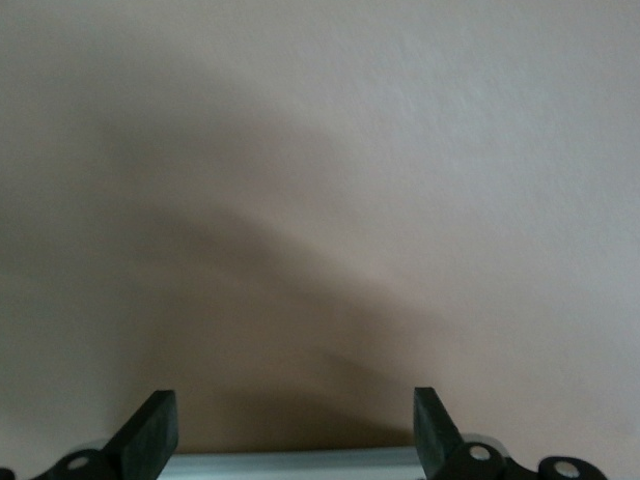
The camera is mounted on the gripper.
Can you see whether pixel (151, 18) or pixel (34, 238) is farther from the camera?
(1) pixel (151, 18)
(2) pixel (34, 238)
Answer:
2
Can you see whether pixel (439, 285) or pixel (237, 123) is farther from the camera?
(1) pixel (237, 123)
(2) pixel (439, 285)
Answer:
2
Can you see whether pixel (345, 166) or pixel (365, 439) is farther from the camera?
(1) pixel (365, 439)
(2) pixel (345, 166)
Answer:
1
